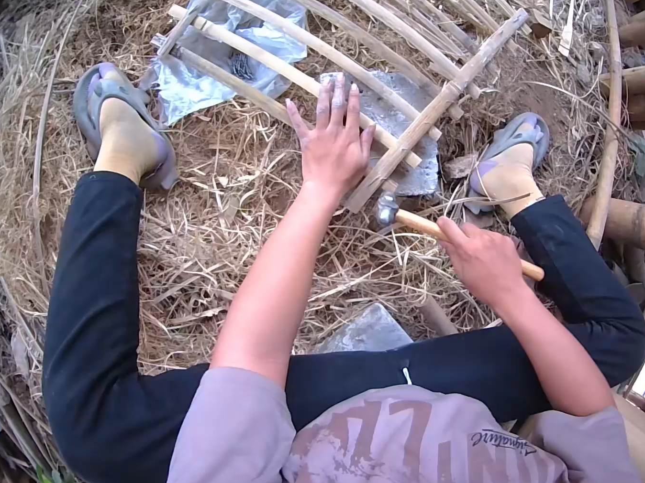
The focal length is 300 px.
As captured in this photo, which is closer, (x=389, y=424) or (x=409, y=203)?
(x=389, y=424)

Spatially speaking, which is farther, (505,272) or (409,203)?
(409,203)

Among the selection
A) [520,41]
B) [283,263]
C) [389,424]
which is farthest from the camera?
[520,41]

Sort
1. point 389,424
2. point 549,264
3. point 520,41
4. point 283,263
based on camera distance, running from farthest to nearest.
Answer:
1. point 520,41
2. point 549,264
3. point 283,263
4. point 389,424

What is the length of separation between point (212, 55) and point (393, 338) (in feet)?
2.035

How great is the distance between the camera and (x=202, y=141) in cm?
46.9

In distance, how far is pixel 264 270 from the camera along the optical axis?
305mm

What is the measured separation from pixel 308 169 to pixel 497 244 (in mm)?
277

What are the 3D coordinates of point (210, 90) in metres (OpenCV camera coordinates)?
(-0.195, -0.249, 0.418)

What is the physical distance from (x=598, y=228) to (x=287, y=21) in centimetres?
69.4

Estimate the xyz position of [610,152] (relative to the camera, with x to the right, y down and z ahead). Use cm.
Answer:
(63.9, -21.4, 39.8)

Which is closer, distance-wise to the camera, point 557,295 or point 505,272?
point 505,272

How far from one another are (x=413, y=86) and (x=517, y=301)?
361 mm

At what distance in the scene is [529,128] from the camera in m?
0.461

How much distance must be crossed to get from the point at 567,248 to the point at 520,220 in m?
0.105

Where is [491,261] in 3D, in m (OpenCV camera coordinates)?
(0.207, 0.024, 0.320)

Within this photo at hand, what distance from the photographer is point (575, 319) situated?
1.169 feet

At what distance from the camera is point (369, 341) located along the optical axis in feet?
1.686

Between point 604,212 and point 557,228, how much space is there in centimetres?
20.1

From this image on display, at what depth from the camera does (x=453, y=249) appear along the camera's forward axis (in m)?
0.353

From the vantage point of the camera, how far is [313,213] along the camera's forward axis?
14.31 inches

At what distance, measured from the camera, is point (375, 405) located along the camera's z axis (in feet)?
0.802

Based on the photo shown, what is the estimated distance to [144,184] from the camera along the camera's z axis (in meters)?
0.438
